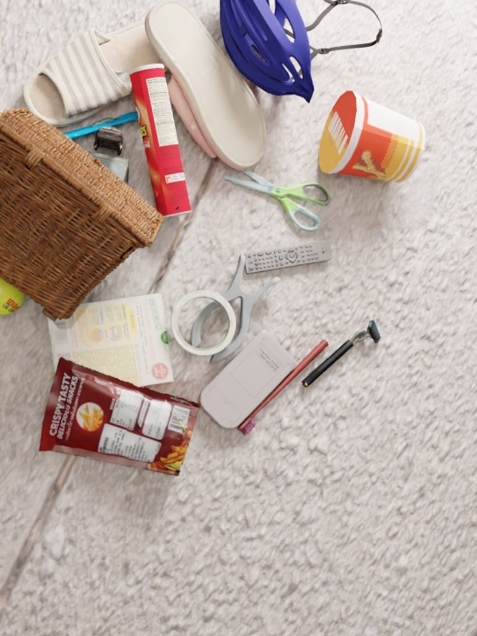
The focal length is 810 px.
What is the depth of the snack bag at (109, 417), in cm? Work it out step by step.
Edge pixels: (46, 401), (190, 441)
Physical size across the line of sight ≈ 20.8 cm
Size in the image = √((190 - 46)² + (441 - 401)²) = 149 px
Distance from the camera = focal length × physical size / size in the image = 810 × 20.8 / 149 = 113.1 cm
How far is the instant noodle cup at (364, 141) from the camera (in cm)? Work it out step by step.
Edge pixels: (324, 126), (415, 167)
Physical size across the line of sight ≈ 15.0 cm
Size in the image = √((415 - 324)² + (167 - 126)²) = 100 px
Distance from the camera = focal length × physical size / size in the image = 810 × 15.0 / 100 = 121.5 cm
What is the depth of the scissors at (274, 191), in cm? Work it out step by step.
Edge pixels: (227, 175), (312, 231)
Physical size across the line of sight ≈ 15.6 cm
Size in the image = √((312 - 227)² + (231 - 175)²) = 102 px
Distance from the camera = focal length × physical size / size in the image = 810 × 15.6 / 102 = 123.9 cm
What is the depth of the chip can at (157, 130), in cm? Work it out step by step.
Edge pixels: (145, 65), (174, 215)
Physical size across the line of sight ≈ 22.2 cm
Size in the image = √((174 - 145)² + (215 - 65)²) = 153 px
Distance from the camera = focal length × physical size / size in the image = 810 × 22.2 / 153 = 117.5 cm
